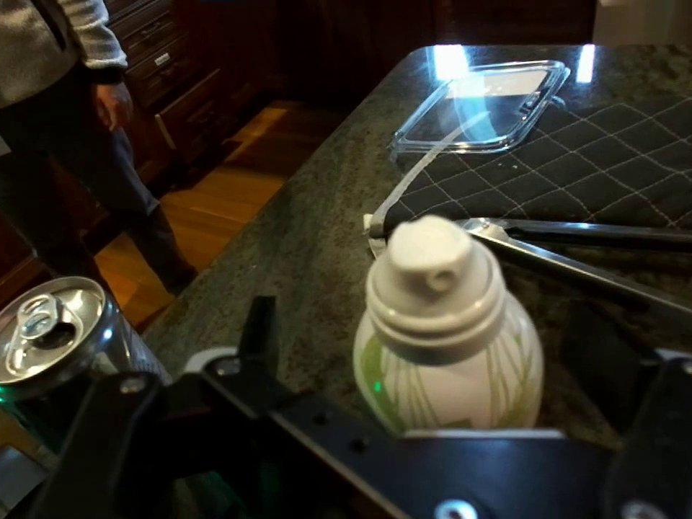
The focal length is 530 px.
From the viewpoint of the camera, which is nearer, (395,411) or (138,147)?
(395,411)

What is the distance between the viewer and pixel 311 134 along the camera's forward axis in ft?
7.633

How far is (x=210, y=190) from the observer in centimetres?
216.9

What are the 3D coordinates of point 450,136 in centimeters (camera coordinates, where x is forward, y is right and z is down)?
(49.4, 9.6, -11.3)

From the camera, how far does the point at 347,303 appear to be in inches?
15.59

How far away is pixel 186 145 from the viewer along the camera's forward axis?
7.652ft

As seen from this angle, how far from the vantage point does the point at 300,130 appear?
7.766 ft

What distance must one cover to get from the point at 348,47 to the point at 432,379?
2262mm

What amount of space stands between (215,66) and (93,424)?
2511mm

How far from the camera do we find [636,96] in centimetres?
51.0

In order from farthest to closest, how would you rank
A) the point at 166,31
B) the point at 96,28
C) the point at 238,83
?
the point at 238,83
the point at 166,31
the point at 96,28

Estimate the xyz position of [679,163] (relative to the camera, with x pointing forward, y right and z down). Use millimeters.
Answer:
(396, 240, -70)

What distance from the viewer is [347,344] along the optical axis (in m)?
0.369

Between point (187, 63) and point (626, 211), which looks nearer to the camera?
point (626, 211)

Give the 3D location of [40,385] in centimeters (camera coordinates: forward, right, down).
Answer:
(19.2, -11.4, 4.7)

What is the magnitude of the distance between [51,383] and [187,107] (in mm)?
2288

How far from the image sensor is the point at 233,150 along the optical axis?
2.372 metres

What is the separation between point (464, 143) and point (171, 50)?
2023mm

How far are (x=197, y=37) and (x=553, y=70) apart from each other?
205.1 centimetres

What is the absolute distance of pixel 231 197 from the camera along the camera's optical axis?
209.8 centimetres

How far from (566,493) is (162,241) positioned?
64.74 inches

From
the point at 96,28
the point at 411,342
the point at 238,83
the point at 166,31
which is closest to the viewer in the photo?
the point at 411,342

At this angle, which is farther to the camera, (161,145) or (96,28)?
(161,145)
